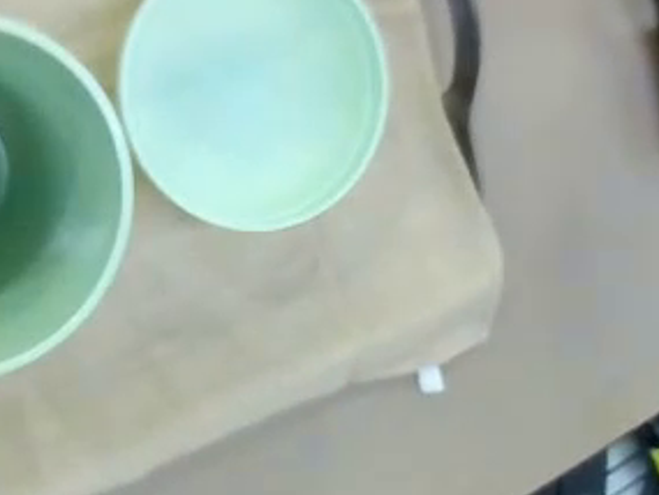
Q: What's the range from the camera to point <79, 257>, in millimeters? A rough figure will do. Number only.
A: 220
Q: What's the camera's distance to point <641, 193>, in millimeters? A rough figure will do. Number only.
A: 517
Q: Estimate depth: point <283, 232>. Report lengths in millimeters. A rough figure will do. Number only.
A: 395
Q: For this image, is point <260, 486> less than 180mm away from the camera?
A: no
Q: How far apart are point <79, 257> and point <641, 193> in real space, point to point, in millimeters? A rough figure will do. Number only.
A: 402
